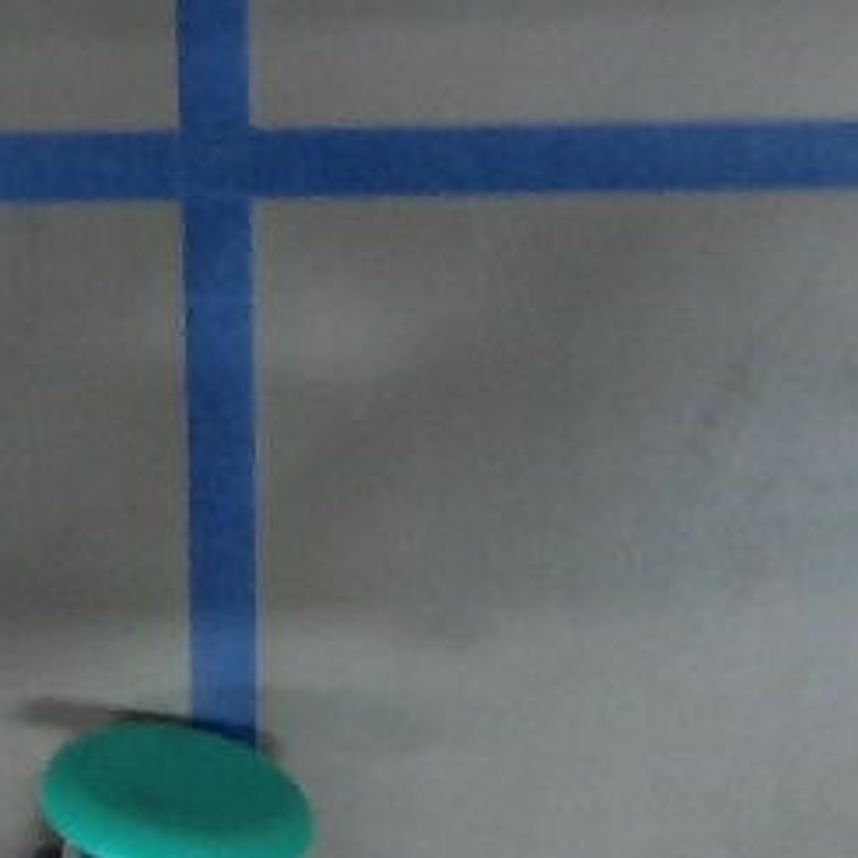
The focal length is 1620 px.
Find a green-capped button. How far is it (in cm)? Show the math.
Pixel: (173, 807)
Endpoints: (47, 810), (309, 810)
Apparent size = 309 - 47 = 262 px
Physical size ≈ 3.6 cm
Depth = focal length · physical size / apparent size = 1620 · 3.6 / 262 = 22.3 cm
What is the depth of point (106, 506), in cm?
23.7
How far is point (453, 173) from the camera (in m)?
0.231
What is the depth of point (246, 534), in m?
0.239
